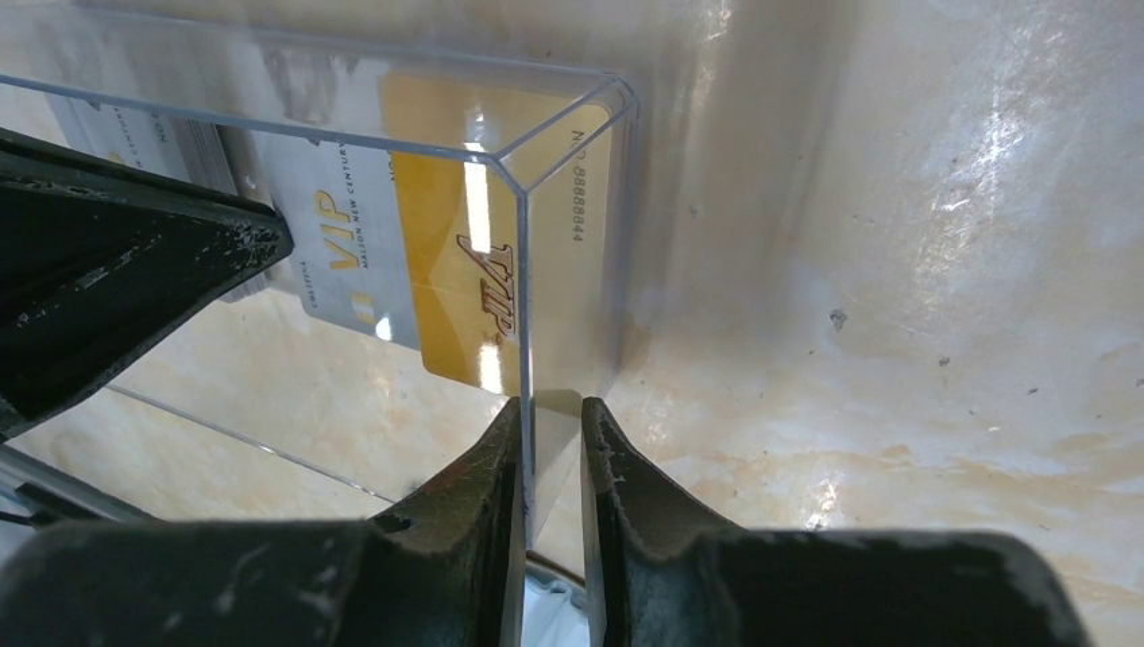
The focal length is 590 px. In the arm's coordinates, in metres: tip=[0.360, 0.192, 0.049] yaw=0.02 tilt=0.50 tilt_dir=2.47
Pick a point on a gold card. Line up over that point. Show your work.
Gold card: at (445, 270)
Spot straight below the gripper: (582, 369)
Gap right in the picture ≈ -0.036 m
Gap up in the picture ≈ 0.027 m
Picture right, in the arm's axes = (cos(yaw), sin(yaw)) = (cos(0.02), sin(0.02)) = (1.000, 0.020)
Picture up, in the arm's axes = (-sin(yaw), cos(yaw)) = (-0.020, 1.000)
Move = gap right × picture right + gap up × picture up = -0.036 × (1.000, 0.020) + 0.027 × (-0.020, 1.000) = (-0.037, 0.026) m
Goal = tip + move = (0.360, 0.192) + (-0.037, 0.026) = (0.323, 0.218) m
Distance to move = √((-0.037)² + 0.026²) = 0.045 m
Already lined up (within 0.02 m)? 0.045 ≥ 0.02, so no
